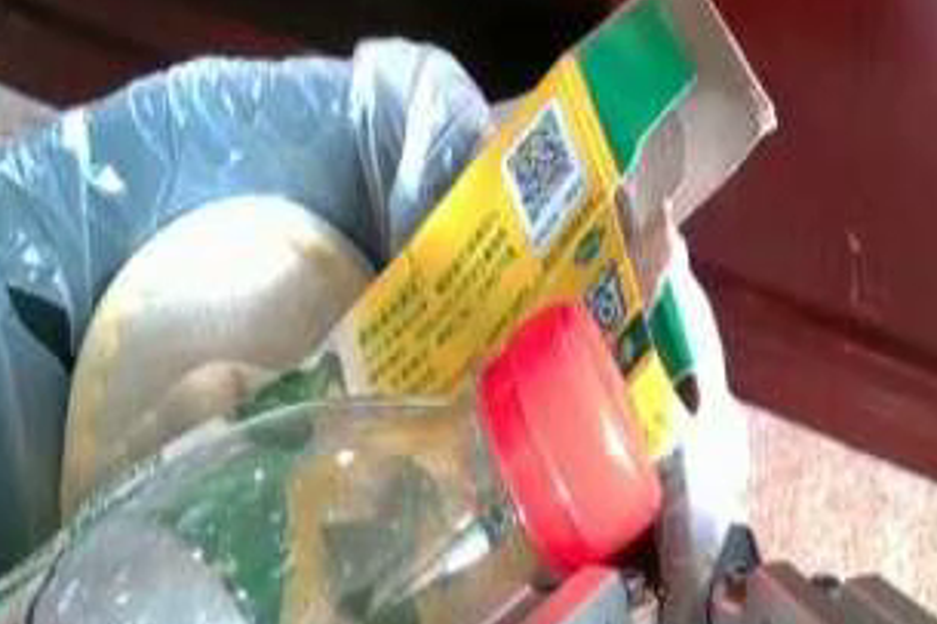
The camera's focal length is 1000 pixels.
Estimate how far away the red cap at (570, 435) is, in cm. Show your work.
True span ~ 2.1 cm
Endpoints: (498, 464), (630, 412)
Span in the image = sqrt((630 - 498)**2 + (464 - 412)**2) = 142 px
Distance from the camera = focal length * true span / span in the image = 1000 * 2.1 / 142 = 14.8 cm
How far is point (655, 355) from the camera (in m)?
0.181
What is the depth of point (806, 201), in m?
0.835
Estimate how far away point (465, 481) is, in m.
0.160
